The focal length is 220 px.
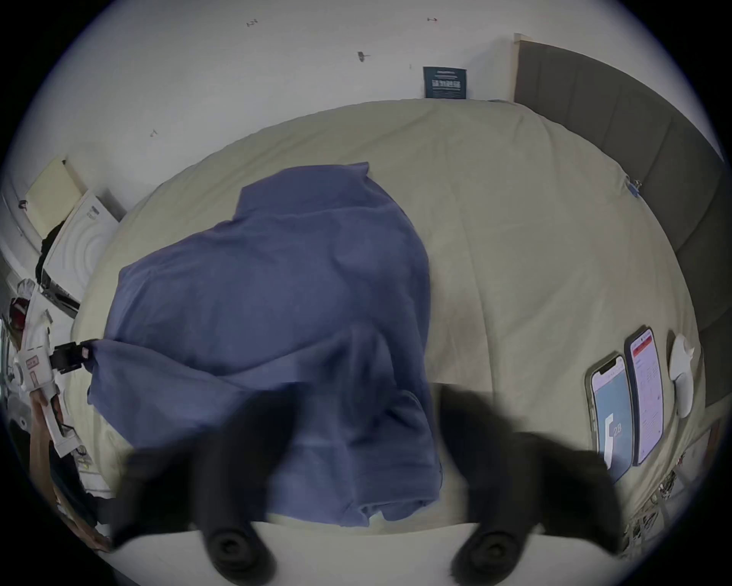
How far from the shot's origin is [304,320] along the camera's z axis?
182mm

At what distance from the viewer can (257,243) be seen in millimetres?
225

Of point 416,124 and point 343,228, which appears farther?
point 416,124

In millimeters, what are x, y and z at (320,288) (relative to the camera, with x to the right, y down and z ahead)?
(-41, -4, 190)

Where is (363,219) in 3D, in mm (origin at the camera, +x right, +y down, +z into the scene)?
(-2, -73, 207)

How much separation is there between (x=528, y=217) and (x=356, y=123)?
42.8cm

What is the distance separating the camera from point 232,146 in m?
0.564

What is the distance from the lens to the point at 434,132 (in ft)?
1.073

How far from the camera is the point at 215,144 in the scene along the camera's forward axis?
0.660m

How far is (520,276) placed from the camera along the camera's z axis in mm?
175

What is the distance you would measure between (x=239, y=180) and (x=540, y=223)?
507mm

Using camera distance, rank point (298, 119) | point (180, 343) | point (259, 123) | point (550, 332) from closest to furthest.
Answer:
point (550, 332) → point (180, 343) → point (298, 119) → point (259, 123)

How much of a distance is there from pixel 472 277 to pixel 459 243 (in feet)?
0.133

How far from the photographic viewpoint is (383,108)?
46.1 centimetres

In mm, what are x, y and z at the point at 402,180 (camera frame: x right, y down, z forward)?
(48, -148, 258)

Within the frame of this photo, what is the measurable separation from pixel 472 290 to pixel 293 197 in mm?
211

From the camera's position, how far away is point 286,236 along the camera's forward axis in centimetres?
21.8

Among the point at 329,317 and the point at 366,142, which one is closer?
the point at 329,317

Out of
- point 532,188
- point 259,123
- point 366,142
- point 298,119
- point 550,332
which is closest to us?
point 550,332

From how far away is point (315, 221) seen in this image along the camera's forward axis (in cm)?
21.6

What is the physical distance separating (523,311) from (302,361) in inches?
8.02

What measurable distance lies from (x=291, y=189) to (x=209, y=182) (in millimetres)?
382
